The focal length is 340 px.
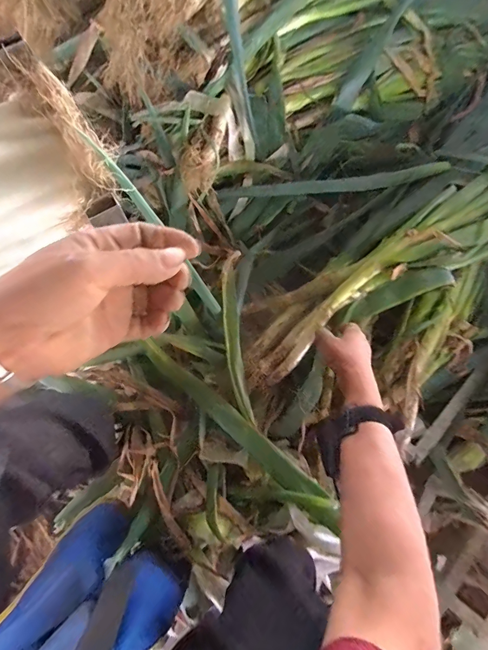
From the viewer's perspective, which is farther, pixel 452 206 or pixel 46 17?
pixel 46 17

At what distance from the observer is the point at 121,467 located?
0.578 m

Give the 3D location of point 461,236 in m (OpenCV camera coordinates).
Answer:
(0.404, -0.164, 0.633)

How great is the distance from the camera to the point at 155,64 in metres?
0.657

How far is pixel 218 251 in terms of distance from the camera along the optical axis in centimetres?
69.3

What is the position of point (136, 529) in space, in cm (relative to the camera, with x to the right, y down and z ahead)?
(-16.8, 32.0, 53.2)

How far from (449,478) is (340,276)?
46.9 cm

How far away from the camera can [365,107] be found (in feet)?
2.519

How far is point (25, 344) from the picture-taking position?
0.624 ft

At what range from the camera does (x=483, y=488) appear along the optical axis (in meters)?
0.684

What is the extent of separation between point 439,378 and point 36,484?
0.719m

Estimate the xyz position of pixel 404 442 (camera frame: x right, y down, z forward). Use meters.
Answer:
(0.261, 0.191, 0.554)

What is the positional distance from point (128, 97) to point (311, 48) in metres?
0.405

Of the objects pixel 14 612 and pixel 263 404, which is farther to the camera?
pixel 263 404

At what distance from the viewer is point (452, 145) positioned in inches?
29.38

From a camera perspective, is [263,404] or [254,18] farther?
[254,18]

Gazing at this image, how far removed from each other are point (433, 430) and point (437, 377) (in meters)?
0.113

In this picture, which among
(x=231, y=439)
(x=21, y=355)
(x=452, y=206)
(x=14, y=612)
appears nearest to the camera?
(x=21, y=355)

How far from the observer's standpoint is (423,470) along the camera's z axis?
0.656 metres

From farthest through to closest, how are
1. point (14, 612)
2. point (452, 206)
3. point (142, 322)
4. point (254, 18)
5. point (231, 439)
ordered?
point (254, 18) > point (452, 206) > point (231, 439) > point (14, 612) > point (142, 322)

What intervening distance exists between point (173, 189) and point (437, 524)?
0.818 m

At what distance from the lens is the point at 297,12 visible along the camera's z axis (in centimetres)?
69.5

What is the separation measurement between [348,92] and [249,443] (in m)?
0.742
